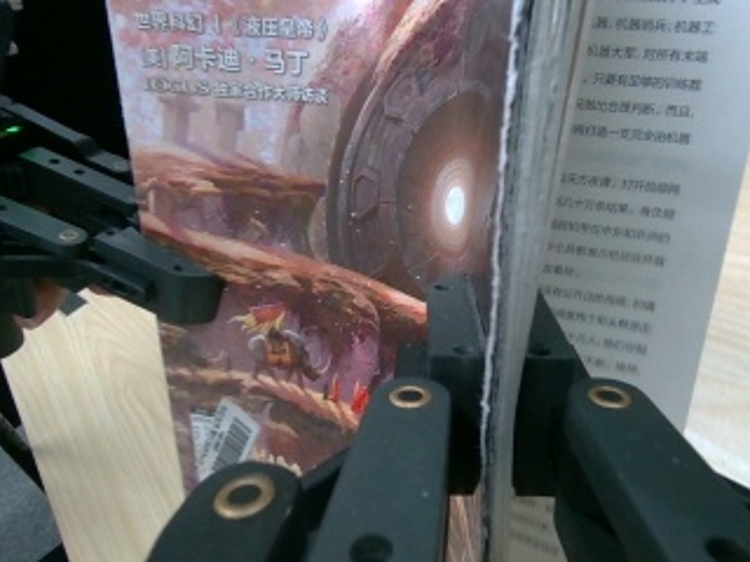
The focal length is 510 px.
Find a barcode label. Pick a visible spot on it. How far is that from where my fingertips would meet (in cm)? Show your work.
Where the fingertips would meet: at (473, 310), depth ≈ 11.2 cm
Barcode label: at (235, 427), depth ≈ 18.9 cm
Forward = object depth - fingertip depth = 18.9 - 11.2 = 7.7 cm
Right of the fingertips ≈ -8.2 cm
Down from the fingertips ≈ 4.8 cm
Straight-line distance = sqrt(forward^2 + right^2 + down^2) = sqrt(7.7^2 + (-8.2)^2 + 4.8^2) = 12.2 cm
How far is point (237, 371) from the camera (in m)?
0.181
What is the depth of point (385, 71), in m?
0.119
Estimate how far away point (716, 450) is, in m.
0.220
